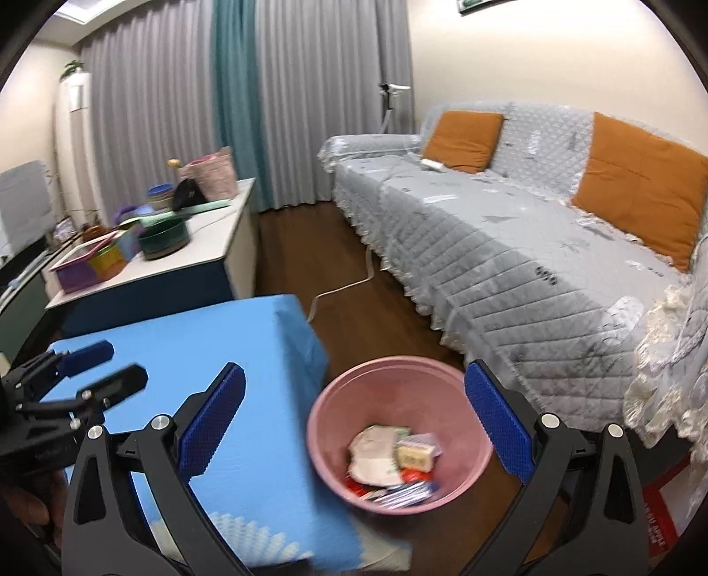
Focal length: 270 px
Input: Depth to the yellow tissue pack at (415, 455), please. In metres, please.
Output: 0.423m
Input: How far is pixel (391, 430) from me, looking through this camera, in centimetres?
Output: 47.6cm
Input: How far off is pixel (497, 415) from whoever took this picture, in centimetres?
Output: 7.7cm
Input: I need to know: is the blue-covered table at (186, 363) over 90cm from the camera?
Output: nope
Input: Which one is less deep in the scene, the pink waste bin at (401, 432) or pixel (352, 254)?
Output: the pink waste bin at (401, 432)
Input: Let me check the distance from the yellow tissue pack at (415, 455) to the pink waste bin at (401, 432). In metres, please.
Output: 0.060m
